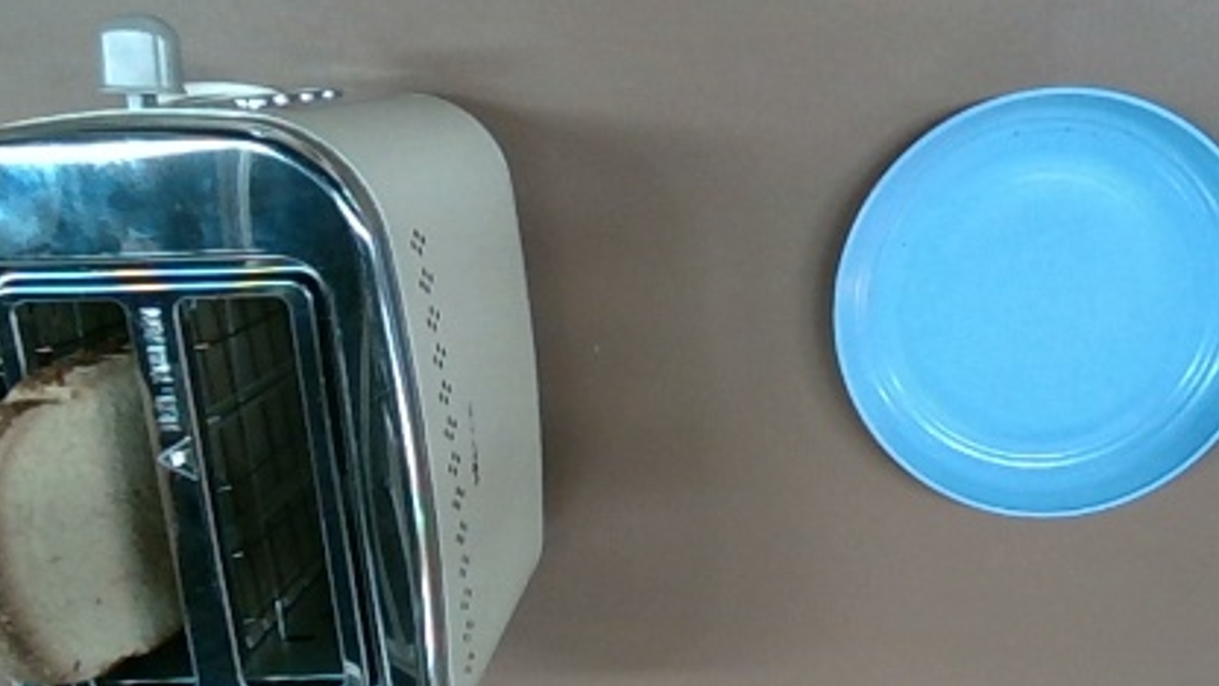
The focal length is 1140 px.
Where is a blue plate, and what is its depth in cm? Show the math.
Position in the image: (1059, 303)
Endpoints: (1056, 89), (1056, 517)
Size in the image = 517 − 89 = 428 px
Physical size ≈ 20.0 cm
Distance = focal length × physical size ÷ size in the image = 1140 × 20.0 ÷ 428 = 53.3 cm
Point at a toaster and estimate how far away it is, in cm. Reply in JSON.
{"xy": [461, 403], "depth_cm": 41.5}
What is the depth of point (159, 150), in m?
0.337
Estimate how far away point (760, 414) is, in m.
0.550
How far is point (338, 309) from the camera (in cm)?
35.3
